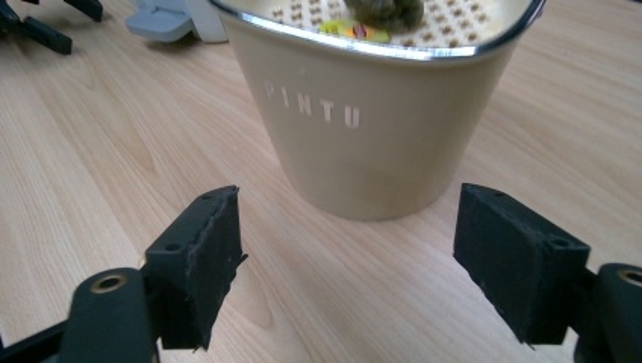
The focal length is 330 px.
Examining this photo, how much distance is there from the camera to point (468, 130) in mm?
172

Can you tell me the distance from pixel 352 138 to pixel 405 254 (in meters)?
0.091

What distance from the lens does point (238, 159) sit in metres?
0.258

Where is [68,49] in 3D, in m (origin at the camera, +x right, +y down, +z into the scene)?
(-0.274, -0.144, 0.355)

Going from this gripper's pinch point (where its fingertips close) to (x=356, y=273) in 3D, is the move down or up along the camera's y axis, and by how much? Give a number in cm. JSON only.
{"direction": "down", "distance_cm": 5.0}

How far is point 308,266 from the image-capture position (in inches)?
8.06

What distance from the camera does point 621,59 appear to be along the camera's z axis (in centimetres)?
29.6

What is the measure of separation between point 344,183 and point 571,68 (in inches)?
10.12

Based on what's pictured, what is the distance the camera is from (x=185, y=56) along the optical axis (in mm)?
345

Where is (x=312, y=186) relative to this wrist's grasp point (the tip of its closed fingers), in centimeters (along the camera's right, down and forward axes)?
(-1.4, -0.3, 9.7)

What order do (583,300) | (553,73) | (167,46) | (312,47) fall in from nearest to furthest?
(583,300) < (312,47) < (553,73) < (167,46)

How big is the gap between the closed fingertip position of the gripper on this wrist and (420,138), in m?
0.062

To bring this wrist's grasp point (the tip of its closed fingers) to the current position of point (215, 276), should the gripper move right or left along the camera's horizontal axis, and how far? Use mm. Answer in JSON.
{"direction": "left", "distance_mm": 34}

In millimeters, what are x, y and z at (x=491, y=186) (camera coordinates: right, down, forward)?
(120, 4, 230)

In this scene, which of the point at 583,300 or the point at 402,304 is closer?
the point at 583,300

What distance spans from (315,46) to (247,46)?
0.037 metres

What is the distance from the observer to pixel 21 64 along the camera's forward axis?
0.359 metres

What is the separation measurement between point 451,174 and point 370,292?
0.094 m

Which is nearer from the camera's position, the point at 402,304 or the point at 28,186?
the point at 402,304

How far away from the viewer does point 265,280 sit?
0.201m

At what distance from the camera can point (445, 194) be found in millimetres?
229

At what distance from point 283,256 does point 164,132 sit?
0.159m

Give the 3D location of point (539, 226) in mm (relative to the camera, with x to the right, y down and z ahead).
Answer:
(49, 10, 74)

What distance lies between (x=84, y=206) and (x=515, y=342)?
0.966 ft

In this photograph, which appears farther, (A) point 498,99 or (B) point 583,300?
(A) point 498,99

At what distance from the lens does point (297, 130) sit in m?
0.169

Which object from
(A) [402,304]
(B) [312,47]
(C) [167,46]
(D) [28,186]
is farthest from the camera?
(C) [167,46]
